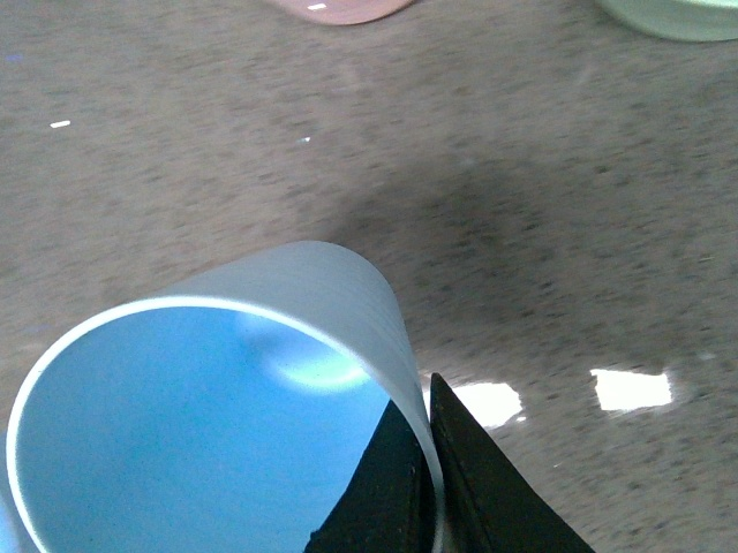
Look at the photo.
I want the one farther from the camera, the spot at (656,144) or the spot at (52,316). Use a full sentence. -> Checking the spot at (656,144) against the spot at (52,316), the farther from the camera turns out to be the spot at (52,316).
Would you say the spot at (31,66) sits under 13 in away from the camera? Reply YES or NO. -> YES.
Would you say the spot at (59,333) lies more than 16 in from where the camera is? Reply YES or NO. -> NO.
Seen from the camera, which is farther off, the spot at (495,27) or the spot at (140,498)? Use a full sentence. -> In this photo, of the spot at (495,27) and the spot at (140,498), the more distant one is the spot at (495,27).
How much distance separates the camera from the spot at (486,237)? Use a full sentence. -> In camera coordinates, the spot at (486,237) has a depth of 6.9 in.
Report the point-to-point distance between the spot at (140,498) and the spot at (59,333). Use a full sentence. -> The distance of the spot at (140,498) from the spot at (59,333) is about 7.2 in.
